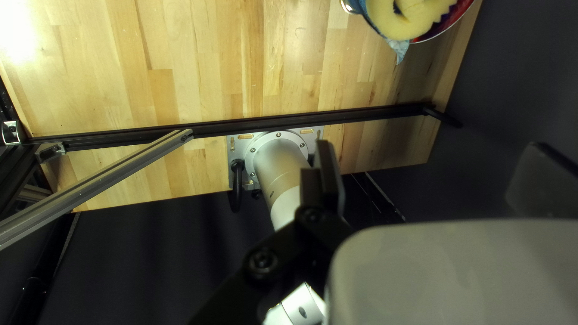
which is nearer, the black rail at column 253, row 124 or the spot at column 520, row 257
spot at column 520, row 257
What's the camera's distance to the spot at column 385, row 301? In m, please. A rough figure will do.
0.06
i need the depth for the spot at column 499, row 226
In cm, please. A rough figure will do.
8
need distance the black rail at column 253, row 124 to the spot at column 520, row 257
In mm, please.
522
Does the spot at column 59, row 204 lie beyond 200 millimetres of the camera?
Yes.
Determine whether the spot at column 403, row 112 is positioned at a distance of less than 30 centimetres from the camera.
No.
